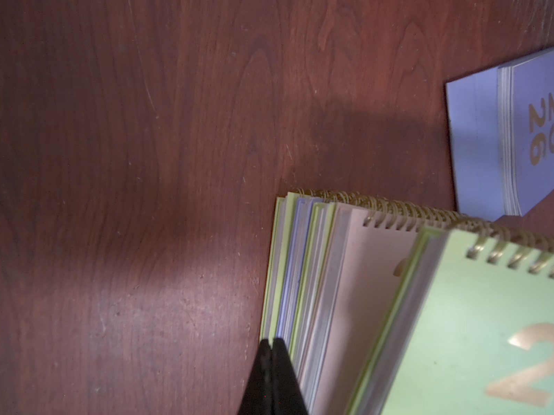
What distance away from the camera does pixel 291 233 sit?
149 millimetres

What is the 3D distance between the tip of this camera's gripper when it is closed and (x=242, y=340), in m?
0.08

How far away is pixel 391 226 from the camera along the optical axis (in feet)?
0.42

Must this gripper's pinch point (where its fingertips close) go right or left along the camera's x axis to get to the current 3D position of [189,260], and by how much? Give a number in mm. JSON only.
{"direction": "left", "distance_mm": 53}

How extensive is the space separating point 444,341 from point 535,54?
0.35 metres

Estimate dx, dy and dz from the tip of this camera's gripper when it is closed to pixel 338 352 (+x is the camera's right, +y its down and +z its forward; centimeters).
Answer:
(3.4, 2.2, 3.0)

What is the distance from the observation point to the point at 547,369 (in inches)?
3.73

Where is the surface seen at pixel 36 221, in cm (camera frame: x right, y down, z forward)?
(-11.8, 0.7, 11.3)

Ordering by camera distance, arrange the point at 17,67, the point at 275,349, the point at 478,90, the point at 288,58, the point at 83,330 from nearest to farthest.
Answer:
the point at 275,349 → the point at 17,67 → the point at 83,330 → the point at 288,58 → the point at 478,90

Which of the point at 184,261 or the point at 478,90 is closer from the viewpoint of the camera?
the point at 184,261

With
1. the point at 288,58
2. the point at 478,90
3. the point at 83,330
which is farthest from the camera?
the point at 478,90

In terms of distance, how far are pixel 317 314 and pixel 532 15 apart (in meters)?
0.38

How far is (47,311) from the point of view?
119 mm

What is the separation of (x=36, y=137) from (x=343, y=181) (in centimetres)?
18.1

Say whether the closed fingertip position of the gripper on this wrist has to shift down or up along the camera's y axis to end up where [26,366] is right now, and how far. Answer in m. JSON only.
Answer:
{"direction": "down", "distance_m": 0.025}

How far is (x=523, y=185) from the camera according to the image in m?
0.26

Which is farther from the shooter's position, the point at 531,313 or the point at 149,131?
the point at 149,131

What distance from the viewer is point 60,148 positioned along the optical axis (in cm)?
11.4

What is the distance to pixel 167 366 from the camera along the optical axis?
145mm

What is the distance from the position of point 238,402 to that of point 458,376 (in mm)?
145

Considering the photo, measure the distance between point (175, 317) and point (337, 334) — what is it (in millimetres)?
97

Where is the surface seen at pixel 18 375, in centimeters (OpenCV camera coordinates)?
(-13.2, 8.1, 11.7)

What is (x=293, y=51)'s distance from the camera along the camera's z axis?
155 millimetres

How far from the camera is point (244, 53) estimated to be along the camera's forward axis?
143 millimetres

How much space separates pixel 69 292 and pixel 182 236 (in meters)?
0.06

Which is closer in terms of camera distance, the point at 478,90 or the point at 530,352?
the point at 530,352

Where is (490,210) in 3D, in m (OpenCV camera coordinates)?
(0.233, 0.003, 0.256)
